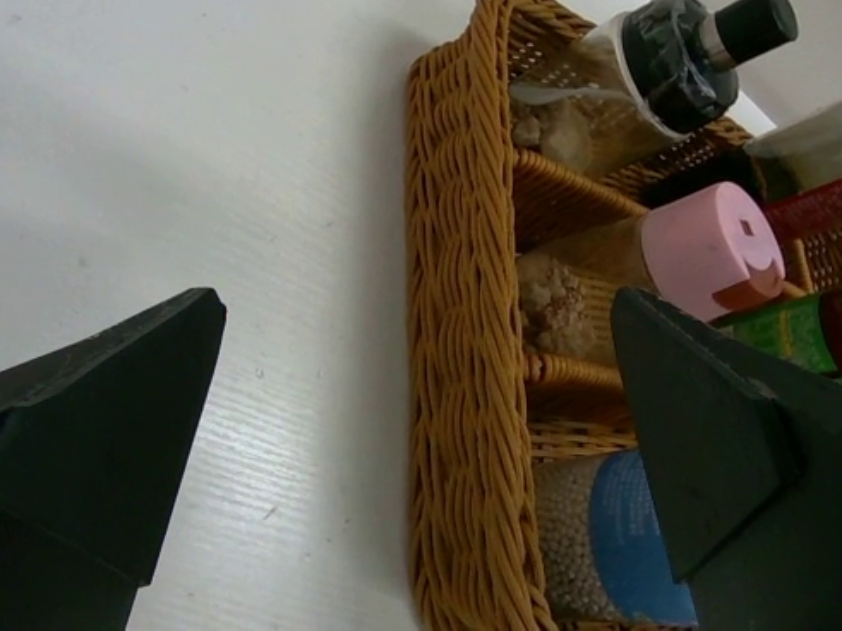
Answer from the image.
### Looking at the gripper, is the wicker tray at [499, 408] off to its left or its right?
right

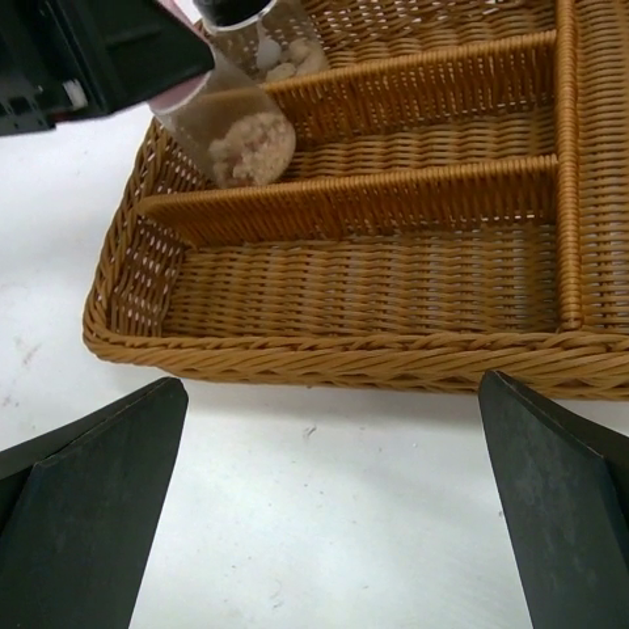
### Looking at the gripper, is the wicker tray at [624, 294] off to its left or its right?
right

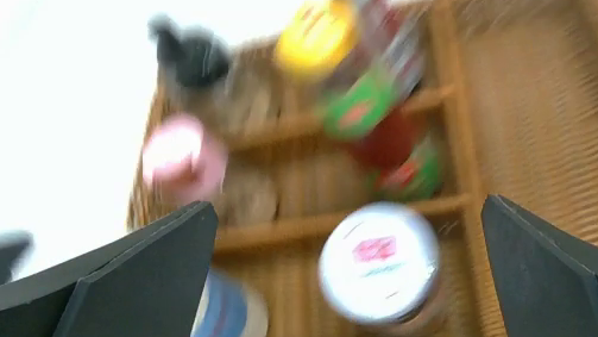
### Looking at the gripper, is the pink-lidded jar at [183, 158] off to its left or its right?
left

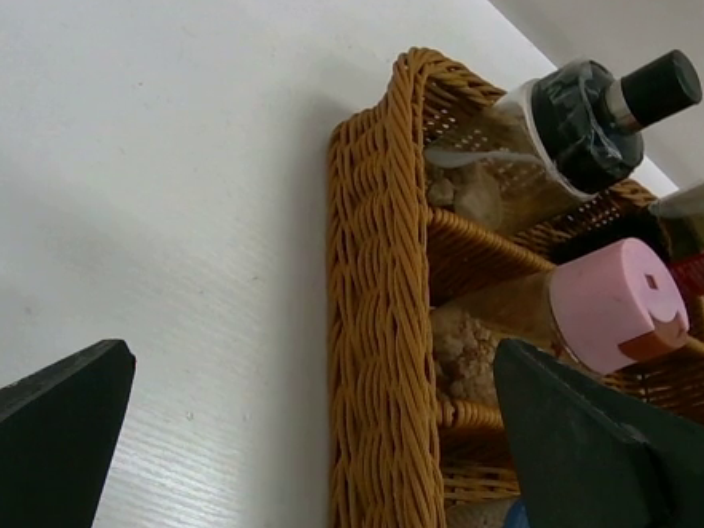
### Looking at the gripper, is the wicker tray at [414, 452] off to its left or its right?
right

